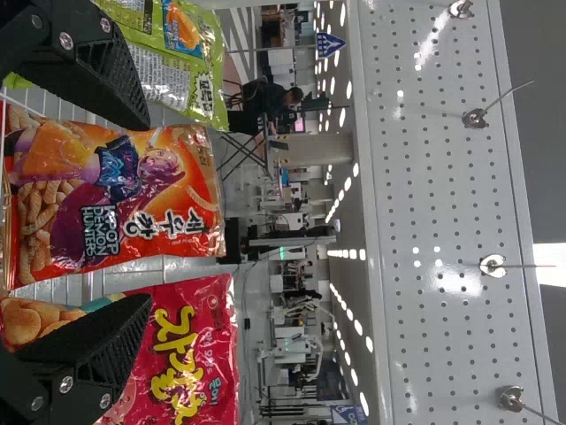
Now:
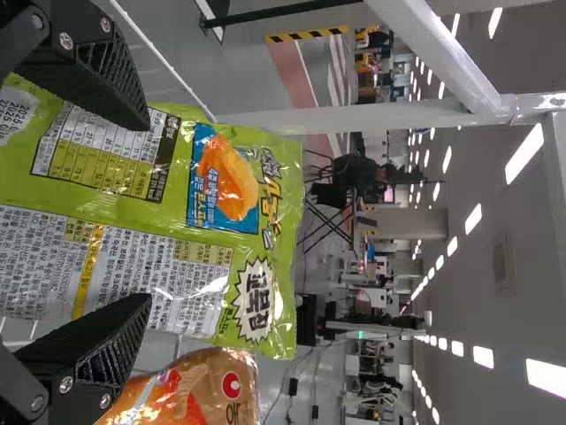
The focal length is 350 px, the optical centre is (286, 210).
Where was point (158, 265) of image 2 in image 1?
[155, 66]
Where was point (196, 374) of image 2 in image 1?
[178, 130]
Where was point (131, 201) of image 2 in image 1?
[136, 31]
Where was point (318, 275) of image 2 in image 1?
[238, 203]
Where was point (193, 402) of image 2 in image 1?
[179, 141]
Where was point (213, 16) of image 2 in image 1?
out of view
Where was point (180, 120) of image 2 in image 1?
out of view
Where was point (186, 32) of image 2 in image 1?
out of view
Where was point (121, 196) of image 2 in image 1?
[131, 28]
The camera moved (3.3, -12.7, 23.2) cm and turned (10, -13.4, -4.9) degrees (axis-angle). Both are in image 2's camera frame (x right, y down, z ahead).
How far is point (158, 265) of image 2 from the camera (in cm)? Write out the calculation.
In image 1: (155, 66)
Lens distortion: small
Corrected for the turn = (155, 66) rotated by (-10, 13.4, 4.9) degrees = (256, 133)
Disparity in y = 133 - 265 = -132 px
Pixels from centre = 133 - 210 = -77 px
Depth = (focal length × move down - pixels from centre × move ahead) / disparity = (350 × (-12.7) - (-77) × 23.2) / (-132) = (-4445 - (-1786.4)) / (-132) = -2658.6 / (-132) = 20.1 cm
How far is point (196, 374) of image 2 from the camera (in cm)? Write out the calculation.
In image 1: (178, 130)
Lens distortion: small
Corrected for the turn = (178, 130) rotated by (-10, 13.4, 4.9) degrees = (269, 190)
Disparity in y = 190 - 374 = -184 px
Pixels from centre = 190 - 210 = -20 px
Depth = (focal length × move down - pixels from centre × move ahead) / disparity = (350 × (-12.7) - (-20) × 23.2) / (-184) = (-4445 - (-464)) / (-184) = -3981 / (-184) = 21.6 cm
